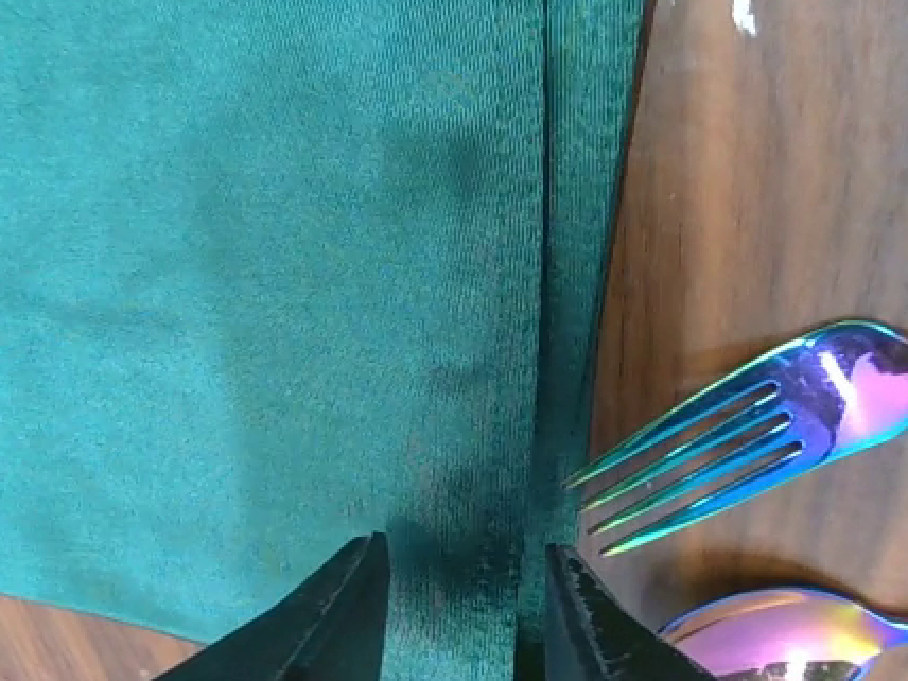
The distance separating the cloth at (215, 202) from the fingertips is 8cm.
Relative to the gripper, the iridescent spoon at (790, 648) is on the right.
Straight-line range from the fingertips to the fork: 7cm.
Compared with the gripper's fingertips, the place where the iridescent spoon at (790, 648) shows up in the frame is lower.
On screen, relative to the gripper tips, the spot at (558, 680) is lower.
